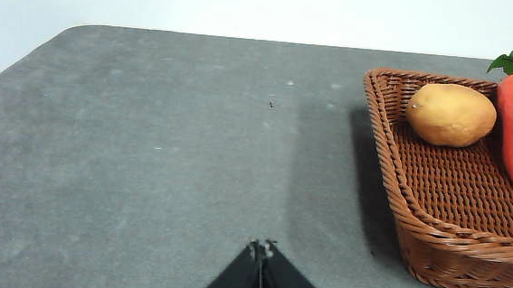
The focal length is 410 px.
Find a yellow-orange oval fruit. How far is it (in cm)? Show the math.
Location: (448, 114)
Edge pixels: (451, 84), (451, 145)
Span in pixels = 145 − 84 = 61 px
True span ≈ 6.0 cm
Depth = focal length × true span / span in pixels = 410 × 6.0 / 61 = 40.3 cm
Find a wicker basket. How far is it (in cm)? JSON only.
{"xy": [470, 231], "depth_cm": 22.7}
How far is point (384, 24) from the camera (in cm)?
71.0
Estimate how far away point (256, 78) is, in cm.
56.8
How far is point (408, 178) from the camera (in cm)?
36.8
